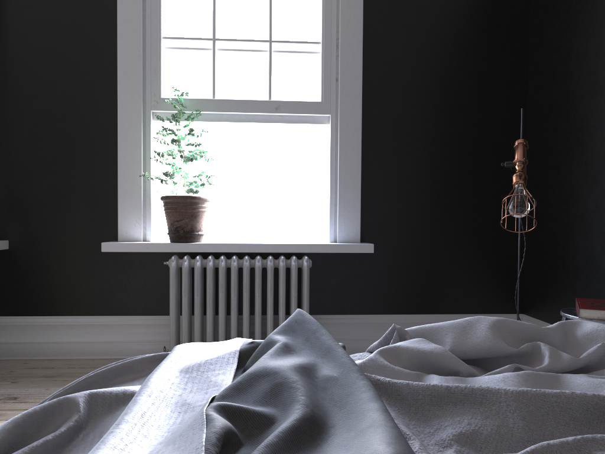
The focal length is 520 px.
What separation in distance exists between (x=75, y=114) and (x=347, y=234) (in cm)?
228

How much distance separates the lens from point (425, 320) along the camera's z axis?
167 inches

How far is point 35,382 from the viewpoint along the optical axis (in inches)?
136

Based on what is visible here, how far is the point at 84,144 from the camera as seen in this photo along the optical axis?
4.03 metres

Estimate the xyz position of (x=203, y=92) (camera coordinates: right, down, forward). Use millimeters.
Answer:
(-755, -1105, 3997)

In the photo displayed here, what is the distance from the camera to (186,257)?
12.3 ft

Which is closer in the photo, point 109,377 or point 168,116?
point 109,377

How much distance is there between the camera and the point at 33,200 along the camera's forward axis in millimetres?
4015

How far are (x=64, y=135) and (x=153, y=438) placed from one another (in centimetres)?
362

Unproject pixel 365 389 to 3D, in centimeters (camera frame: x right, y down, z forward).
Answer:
(13, 31, 106)

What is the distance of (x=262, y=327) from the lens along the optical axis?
13.6 feet

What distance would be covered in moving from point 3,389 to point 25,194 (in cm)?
149

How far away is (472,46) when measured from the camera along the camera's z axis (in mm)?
4223

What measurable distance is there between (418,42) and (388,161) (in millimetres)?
972

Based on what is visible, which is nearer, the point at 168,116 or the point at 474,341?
the point at 474,341

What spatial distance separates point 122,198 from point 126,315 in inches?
36.3

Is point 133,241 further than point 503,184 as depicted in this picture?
No

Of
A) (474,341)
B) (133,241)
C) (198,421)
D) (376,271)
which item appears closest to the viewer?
(198,421)

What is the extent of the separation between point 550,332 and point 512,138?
321 cm

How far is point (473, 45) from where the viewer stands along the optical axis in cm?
422

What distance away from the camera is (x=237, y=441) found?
2.94 feet

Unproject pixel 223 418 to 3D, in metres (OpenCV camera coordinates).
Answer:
(-0.14, 0.32, 0.91)

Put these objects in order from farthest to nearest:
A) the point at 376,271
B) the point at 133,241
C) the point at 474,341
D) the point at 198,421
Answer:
1. the point at 376,271
2. the point at 133,241
3. the point at 474,341
4. the point at 198,421
